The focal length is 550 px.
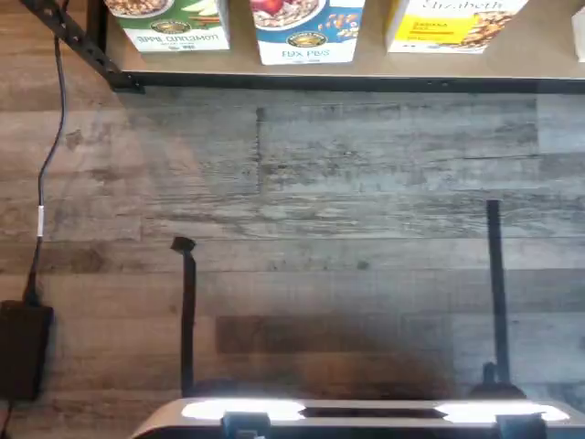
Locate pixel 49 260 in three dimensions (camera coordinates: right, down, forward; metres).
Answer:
(-0.377, 0.046, 0.836)

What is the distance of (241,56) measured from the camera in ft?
2.50

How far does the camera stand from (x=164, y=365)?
0.83 m

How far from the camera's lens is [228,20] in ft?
2.42

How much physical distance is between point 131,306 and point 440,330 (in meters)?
0.46

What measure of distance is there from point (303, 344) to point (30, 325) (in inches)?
15.90

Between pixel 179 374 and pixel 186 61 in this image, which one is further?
pixel 179 374

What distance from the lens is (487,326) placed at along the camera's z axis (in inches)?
32.17

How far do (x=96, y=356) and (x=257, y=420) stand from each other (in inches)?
17.40

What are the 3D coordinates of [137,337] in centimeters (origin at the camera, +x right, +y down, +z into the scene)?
(-24.4, 16.2, 82.8)

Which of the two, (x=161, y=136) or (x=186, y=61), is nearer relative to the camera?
(x=186, y=61)

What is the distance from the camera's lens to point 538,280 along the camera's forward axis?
81.9cm

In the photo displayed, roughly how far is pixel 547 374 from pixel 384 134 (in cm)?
42.6

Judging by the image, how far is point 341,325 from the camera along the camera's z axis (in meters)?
0.82

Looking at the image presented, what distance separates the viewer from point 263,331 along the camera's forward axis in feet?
2.71

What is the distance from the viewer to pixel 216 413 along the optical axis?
0.52 m

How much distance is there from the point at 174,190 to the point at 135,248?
10.4 centimetres

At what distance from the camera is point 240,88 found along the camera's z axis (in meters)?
0.83

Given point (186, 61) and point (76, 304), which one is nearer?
point (186, 61)

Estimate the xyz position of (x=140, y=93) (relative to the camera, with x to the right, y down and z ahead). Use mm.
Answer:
(-243, -206, 841)

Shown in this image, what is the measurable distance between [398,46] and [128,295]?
0.53 metres
